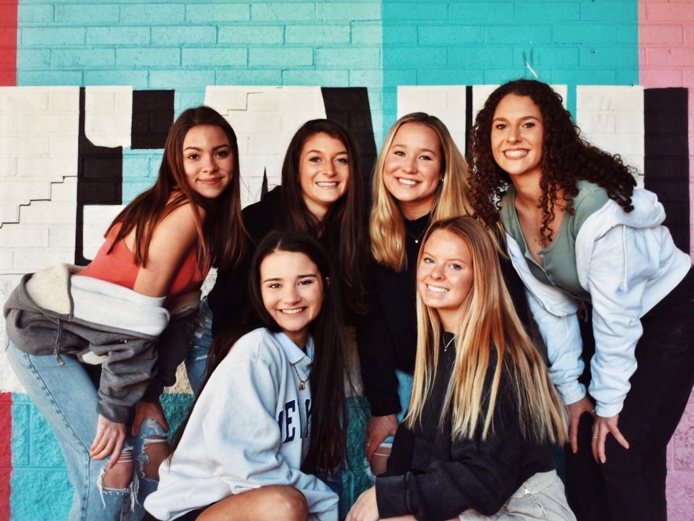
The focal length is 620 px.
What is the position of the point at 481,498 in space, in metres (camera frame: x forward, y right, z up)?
(1.90, 0.42, -0.74)

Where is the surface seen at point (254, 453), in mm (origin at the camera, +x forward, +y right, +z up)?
(2082, -311, -649)

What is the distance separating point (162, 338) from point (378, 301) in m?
0.94

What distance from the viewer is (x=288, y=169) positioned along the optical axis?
2.72 meters

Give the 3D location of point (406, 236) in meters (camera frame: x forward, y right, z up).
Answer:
(2.67, 0.26, 0.11)

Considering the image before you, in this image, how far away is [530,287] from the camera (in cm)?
243

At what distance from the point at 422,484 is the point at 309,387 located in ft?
2.04

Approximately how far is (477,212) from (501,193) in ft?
0.44

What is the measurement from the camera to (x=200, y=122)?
2.53 metres

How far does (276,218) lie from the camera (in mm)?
2733

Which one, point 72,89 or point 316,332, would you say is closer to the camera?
point 316,332

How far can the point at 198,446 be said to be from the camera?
2.13m

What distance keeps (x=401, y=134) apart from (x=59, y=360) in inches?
65.5

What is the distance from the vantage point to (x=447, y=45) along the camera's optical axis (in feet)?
10.6

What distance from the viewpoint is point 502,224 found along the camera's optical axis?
2.50 meters

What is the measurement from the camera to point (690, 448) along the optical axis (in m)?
3.21

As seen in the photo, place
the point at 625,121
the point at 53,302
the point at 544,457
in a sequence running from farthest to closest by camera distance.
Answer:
the point at 625,121, the point at 53,302, the point at 544,457

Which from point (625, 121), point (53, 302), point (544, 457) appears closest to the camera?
point (544, 457)

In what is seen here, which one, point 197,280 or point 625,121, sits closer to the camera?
point 197,280

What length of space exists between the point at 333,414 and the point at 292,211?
0.88 metres

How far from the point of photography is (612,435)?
2260 millimetres

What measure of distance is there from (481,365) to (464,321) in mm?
171

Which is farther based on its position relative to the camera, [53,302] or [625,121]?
[625,121]
